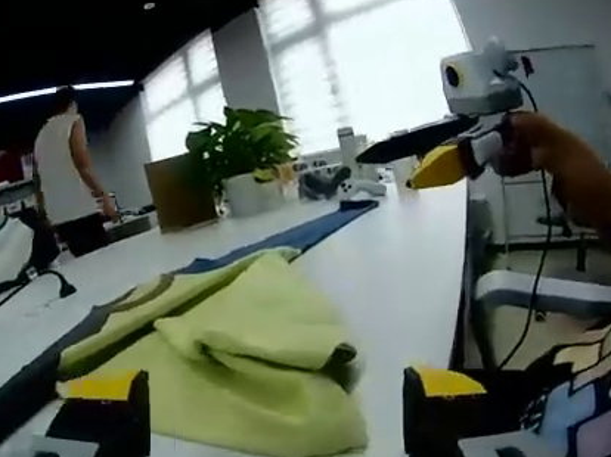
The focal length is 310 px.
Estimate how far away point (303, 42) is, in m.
2.357
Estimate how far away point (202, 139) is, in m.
0.979
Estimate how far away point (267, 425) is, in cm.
13.1
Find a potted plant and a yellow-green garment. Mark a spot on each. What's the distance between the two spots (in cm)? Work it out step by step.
Potted plant: pixel (236, 154), depth ~ 95.7 cm
Yellow-green garment: pixel (236, 342), depth ~ 16.8 cm
Gap in the image plane ~ 33.8 cm
Depth gap = 95.7 - 16.8 = 78.9 cm
Distance = sqrt(gap in the image plane**2 + depth gap**2) = sqrt(33.8**2 + 78.9**2) = 85.8 cm
